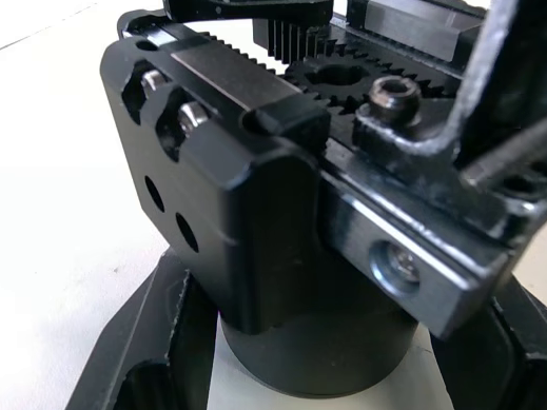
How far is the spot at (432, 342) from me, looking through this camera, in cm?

7.4 cm.

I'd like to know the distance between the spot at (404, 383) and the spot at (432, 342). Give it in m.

approx 0.017 m

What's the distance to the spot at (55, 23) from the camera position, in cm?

About 21.6 cm from the camera.

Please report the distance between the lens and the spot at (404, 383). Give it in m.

Its depth is about 0.086 m.

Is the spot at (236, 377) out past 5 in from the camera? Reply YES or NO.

NO

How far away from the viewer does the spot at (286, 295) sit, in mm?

It's about 54 mm away.

